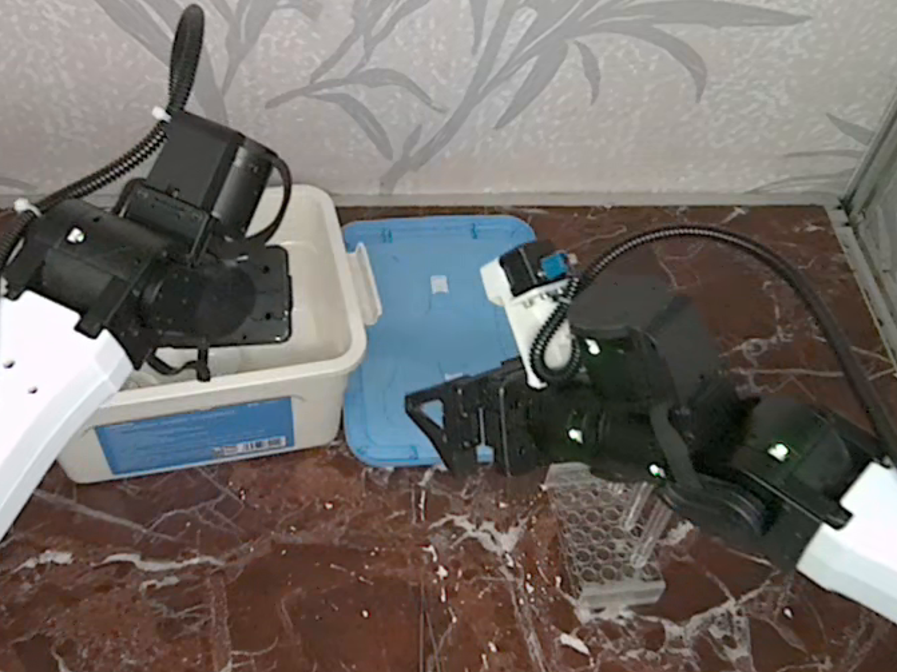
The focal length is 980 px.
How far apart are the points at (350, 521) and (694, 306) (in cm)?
51.9
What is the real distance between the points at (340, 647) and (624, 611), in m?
0.265
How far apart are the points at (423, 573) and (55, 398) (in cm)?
54.9
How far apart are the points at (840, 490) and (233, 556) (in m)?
0.593
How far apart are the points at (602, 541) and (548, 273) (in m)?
0.400
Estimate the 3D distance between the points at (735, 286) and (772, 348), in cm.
9.8
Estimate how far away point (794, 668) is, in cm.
87.5
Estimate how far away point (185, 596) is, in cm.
91.3
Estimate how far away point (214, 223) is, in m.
0.569
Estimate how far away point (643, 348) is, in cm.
52.6
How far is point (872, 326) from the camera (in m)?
1.125
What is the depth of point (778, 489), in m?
0.494
